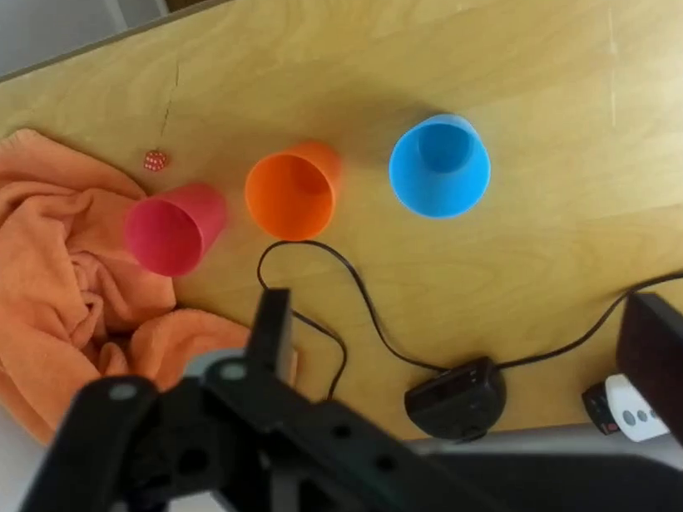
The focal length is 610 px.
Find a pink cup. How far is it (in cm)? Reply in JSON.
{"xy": [186, 206], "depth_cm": 53.5}
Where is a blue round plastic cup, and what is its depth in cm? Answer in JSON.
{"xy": [438, 164], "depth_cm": 54.9}
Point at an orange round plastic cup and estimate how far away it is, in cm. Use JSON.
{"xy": [293, 179], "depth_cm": 57.3}
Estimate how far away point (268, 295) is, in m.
0.147
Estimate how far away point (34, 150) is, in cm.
61.9
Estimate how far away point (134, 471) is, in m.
0.096
